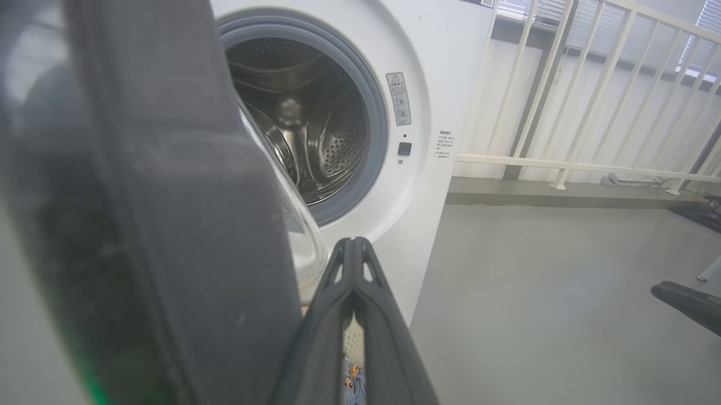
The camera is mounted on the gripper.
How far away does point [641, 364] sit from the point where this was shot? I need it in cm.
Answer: 62.9 centimetres
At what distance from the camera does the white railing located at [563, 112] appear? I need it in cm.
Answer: 127.7 centimetres
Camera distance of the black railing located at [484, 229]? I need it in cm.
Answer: The camera can't see the black railing from here.
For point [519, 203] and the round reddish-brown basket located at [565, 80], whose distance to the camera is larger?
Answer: I'd need a view that shows the round reddish-brown basket, and this one doesn't.
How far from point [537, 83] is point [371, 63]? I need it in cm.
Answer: 128.2 centimetres
